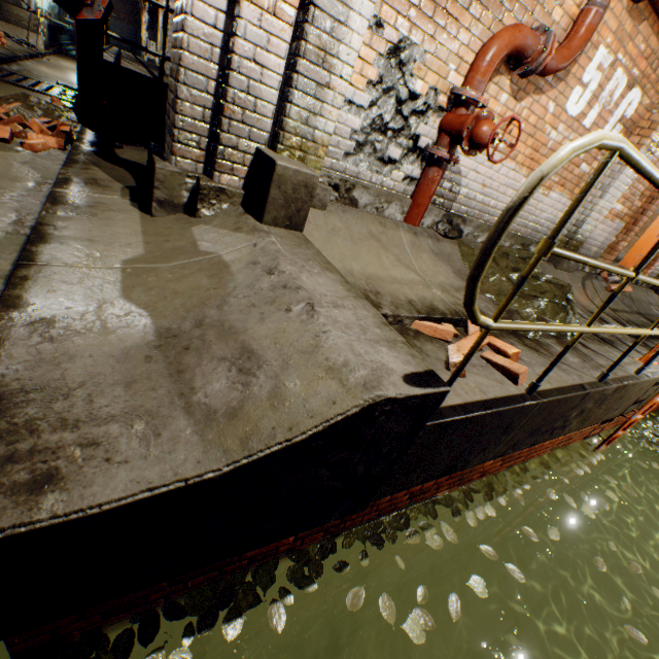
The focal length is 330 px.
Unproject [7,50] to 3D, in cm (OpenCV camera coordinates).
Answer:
(-781, -676, 800)

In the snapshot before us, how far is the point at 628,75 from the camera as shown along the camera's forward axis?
12.9 feet

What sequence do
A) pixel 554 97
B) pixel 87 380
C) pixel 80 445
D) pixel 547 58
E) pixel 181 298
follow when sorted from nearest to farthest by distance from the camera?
1. pixel 80 445
2. pixel 87 380
3. pixel 181 298
4. pixel 547 58
5. pixel 554 97

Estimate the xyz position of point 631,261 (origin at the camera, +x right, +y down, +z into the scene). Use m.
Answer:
(6.42, -1.45, 7.00)

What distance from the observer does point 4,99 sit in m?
4.39

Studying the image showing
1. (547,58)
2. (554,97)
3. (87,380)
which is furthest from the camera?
(554,97)

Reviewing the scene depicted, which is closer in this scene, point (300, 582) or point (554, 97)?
point (300, 582)

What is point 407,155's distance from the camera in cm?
329

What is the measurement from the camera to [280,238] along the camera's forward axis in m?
2.33

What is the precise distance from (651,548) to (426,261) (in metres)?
11.2

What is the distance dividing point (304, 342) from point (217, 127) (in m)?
2.02

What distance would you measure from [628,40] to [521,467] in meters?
4.82

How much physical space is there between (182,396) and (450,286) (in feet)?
9.10

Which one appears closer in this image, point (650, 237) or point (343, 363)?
point (343, 363)

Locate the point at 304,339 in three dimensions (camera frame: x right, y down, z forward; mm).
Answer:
(-114, 44, 1493)

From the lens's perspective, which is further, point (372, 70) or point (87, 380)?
point (372, 70)

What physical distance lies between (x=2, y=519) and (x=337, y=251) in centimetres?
241

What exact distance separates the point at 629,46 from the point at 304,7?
3.94 meters

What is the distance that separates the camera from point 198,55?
2227 mm

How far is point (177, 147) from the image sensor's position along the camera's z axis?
2.48m

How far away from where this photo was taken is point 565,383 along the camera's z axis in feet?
8.71

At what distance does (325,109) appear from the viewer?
2.55 metres

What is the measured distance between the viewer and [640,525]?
360 inches
